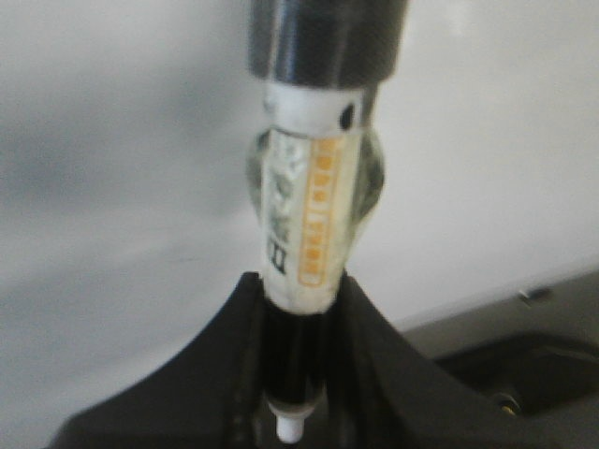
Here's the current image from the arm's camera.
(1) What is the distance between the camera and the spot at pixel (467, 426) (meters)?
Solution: 0.061
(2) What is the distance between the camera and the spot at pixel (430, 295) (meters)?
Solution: 0.258
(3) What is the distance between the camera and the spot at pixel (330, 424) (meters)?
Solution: 0.102
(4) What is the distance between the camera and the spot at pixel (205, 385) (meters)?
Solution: 0.069
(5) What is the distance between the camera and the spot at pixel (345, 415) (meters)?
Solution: 0.087
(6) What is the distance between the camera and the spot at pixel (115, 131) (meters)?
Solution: 0.128
